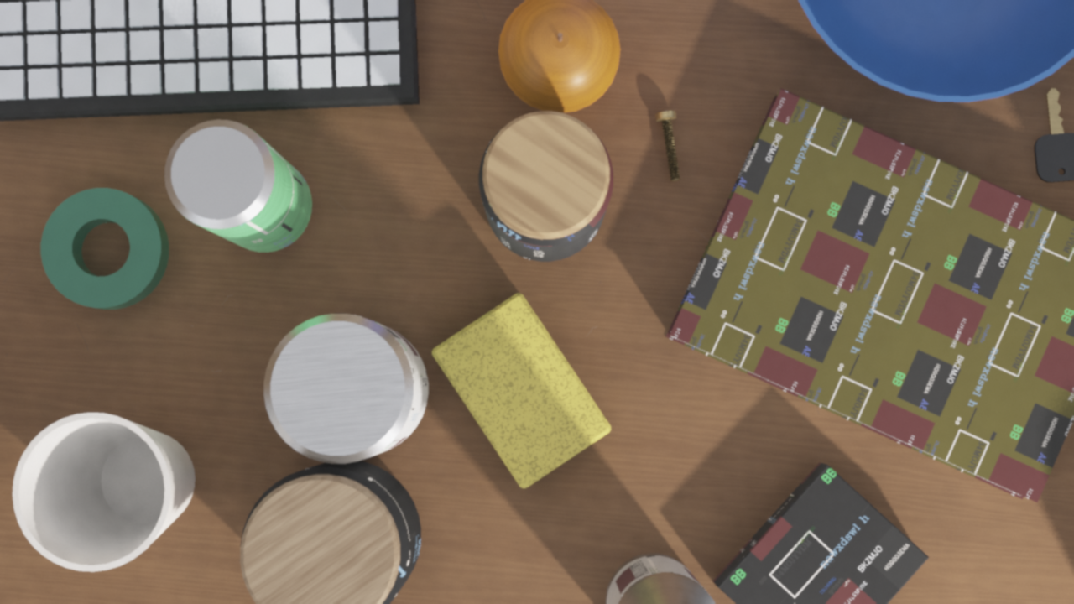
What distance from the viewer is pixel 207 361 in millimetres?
886

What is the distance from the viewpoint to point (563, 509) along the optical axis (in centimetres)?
88.1

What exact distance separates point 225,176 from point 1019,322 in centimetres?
42.9

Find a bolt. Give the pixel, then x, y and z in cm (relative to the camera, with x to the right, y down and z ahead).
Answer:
(669, 142), at (7.4, -8.9, 88.4)

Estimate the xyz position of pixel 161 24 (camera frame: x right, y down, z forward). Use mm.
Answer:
(-210, -155, 883)

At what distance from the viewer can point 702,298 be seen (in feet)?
2.821

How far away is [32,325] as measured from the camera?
887mm

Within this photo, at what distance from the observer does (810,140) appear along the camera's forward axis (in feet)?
2.837

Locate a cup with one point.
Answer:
[99,490]

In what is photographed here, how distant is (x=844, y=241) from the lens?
862 mm

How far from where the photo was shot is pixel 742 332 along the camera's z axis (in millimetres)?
859

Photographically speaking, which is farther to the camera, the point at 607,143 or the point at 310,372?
the point at 607,143

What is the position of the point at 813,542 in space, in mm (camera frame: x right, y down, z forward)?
(149, 130, 855)

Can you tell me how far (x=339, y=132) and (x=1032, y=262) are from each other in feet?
1.278

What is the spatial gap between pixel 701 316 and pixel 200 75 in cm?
30.8

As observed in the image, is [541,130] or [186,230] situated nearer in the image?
[541,130]

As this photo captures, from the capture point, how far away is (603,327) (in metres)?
0.887

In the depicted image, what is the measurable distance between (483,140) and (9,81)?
0.869ft
